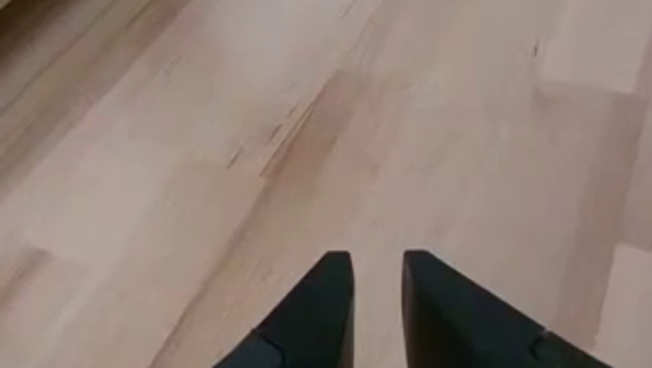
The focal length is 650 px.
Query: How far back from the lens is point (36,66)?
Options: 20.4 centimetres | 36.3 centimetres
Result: 36.3 centimetres
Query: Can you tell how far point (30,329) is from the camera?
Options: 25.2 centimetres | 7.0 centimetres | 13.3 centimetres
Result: 25.2 centimetres
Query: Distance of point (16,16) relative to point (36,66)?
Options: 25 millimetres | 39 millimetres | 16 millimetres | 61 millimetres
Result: 61 millimetres
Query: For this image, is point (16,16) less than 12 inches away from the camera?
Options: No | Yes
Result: No
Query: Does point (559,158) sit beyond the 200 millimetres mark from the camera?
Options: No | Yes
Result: Yes
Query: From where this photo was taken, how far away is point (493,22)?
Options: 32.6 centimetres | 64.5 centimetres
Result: 32.6 centimetres
